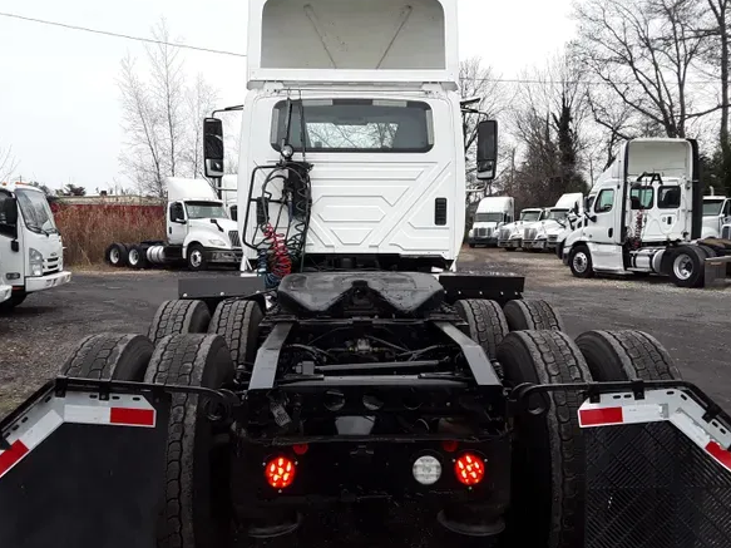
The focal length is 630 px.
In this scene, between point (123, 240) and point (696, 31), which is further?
point (696, 31)

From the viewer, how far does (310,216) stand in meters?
5.11

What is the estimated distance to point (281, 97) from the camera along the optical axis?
5.35m

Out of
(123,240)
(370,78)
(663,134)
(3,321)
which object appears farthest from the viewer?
(663,134)

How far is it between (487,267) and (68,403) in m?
19.6

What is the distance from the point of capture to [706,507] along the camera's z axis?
2284 millimetres

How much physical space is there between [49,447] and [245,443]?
68 cm

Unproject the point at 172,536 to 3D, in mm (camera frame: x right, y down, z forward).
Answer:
(-729, 989, 2340)

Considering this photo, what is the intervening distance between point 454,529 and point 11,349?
7632mm

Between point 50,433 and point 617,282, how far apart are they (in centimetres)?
1721

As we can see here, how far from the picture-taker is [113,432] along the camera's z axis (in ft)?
7.24

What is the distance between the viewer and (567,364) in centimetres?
264

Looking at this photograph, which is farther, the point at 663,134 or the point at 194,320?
the point at 663,134

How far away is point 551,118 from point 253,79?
48949mm

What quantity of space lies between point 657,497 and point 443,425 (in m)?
0.81

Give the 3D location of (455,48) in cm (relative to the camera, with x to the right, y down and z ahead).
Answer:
(79, -199, 559)

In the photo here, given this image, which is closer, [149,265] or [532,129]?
[149,265]

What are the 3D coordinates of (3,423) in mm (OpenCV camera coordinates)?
(-1245, 513, 2129)

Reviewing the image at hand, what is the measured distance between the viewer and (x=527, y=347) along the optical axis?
275 centimetres

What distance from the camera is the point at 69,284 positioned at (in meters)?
16.8

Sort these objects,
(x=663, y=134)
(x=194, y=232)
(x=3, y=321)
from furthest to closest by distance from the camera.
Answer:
(x=663, y=134) > (x=194, y=232) > (x=3, y=321)

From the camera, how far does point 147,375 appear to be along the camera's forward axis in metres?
2.58

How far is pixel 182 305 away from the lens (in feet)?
14.0
